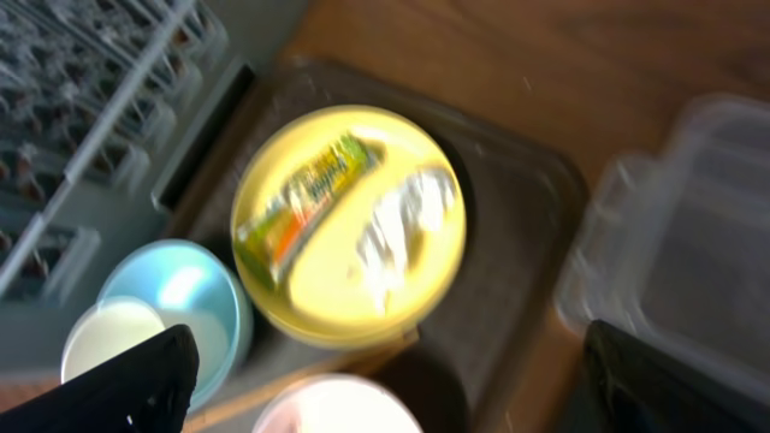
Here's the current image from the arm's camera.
[request] Given the light blue bowl @ (x=172, y=274) and the dark brown serving tray @ (x=525, y=193), which one is farther from the end-effector's fingertips?
[reply] the light blue bowl
[request] In the camera view, which horizontal direction from the yellow plate @ (x=321, y=310) is the gripper in?
[reply] right
[request] Which vertical direction in the image is the dark brown serving tray @ (x=525, y=193) from the yellow plate @ (x=321, y=310)? Answer up or down.
[reply] up
